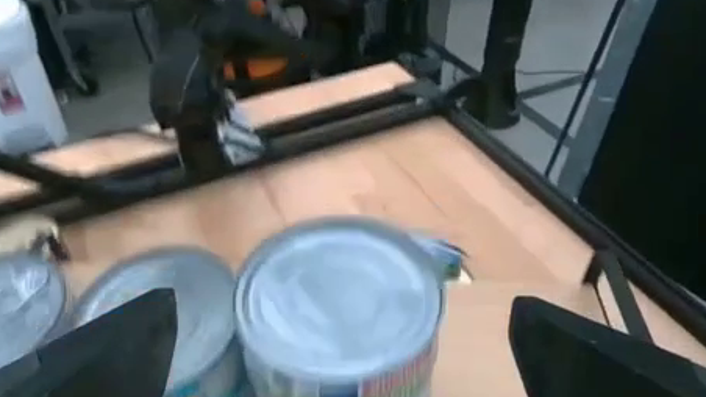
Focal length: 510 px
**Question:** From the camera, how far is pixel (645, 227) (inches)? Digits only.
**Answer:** 62.4

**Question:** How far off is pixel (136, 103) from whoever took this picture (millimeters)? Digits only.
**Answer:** 2408

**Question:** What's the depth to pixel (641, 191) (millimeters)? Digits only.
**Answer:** 1558

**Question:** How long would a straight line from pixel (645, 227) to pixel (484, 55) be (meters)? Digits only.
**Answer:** 0.900

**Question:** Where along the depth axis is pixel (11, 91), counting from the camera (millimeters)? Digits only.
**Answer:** 1960

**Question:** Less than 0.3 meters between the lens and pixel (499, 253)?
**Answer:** nope

